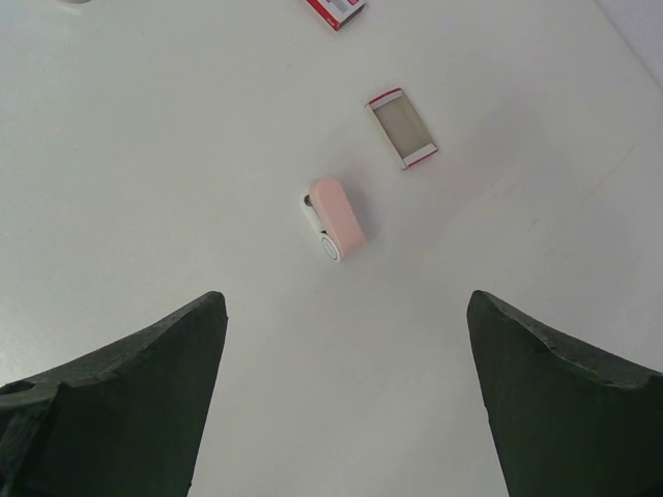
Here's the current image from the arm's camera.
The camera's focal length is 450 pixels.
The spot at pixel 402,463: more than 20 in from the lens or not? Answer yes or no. No.
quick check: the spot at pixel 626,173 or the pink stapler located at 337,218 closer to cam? The pink stapler located at 337,218.
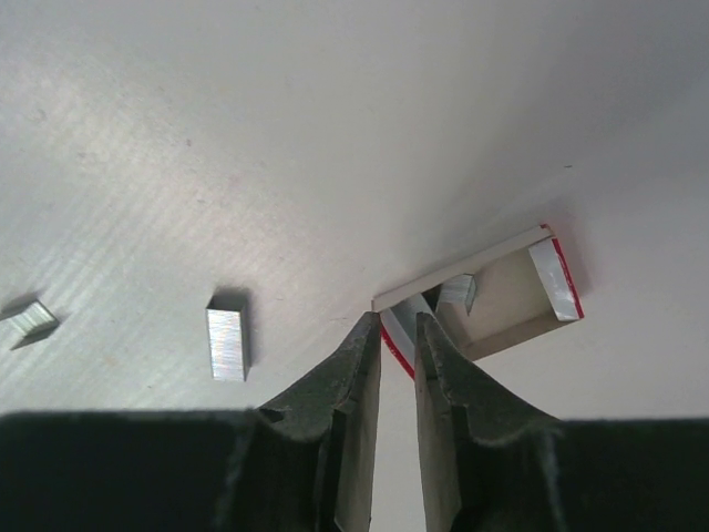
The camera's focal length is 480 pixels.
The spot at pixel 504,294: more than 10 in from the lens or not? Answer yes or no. No.
